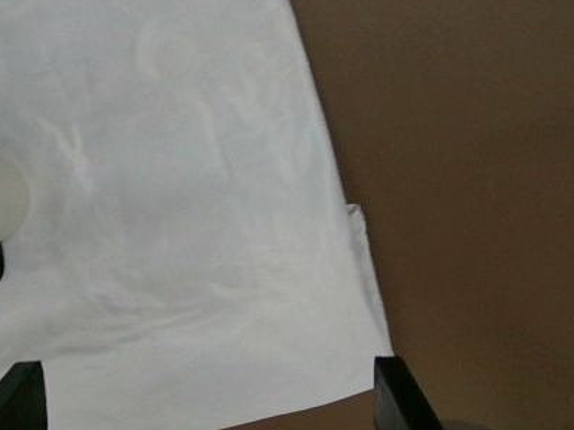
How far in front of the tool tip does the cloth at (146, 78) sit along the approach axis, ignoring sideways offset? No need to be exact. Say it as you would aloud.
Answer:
Thirty-eight centimetres.
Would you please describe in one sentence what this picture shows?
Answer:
A slightly wrinkled white cloth lies on a plain brown surface, with a pale rounded object partly visible at the left edge and dark gripper fingers at the bottom corners.
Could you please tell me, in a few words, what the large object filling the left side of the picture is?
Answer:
A white cloth
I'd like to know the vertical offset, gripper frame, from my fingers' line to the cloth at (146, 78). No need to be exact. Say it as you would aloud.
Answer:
Ten centimetres up.
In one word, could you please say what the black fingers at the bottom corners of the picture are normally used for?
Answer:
Gripping
